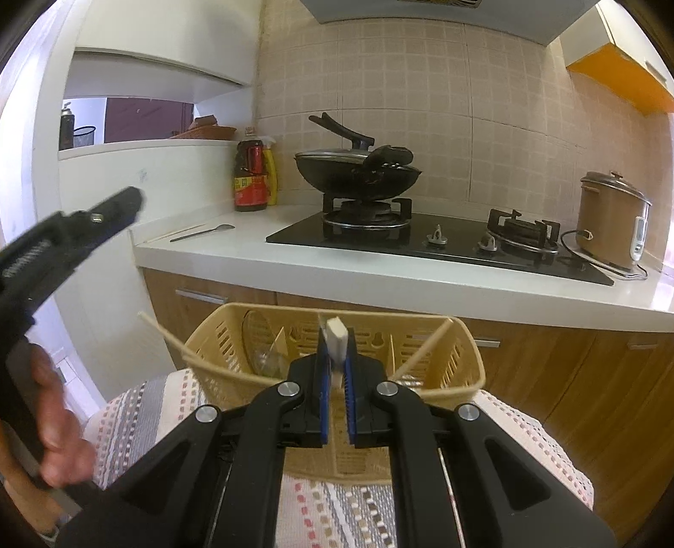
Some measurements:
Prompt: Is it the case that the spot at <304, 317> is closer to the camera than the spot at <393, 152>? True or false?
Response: true

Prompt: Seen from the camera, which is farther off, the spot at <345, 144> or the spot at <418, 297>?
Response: The spot at <345, 144> is more distant.

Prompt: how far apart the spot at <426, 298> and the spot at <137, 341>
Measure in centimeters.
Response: roughly 66.9 centimeters

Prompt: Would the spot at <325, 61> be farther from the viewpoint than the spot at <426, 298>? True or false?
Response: true

